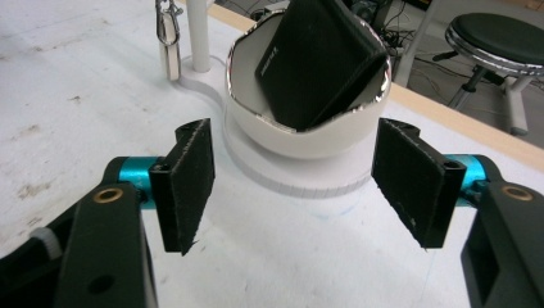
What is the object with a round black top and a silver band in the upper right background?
It is a stool.
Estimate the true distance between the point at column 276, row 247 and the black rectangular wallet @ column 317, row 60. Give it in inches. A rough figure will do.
6 inches
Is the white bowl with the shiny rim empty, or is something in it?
It is not empty; a dark object is resting in it.
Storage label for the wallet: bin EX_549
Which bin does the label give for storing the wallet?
Bin EX_549
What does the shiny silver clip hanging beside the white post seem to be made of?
It seems to be made of metal.
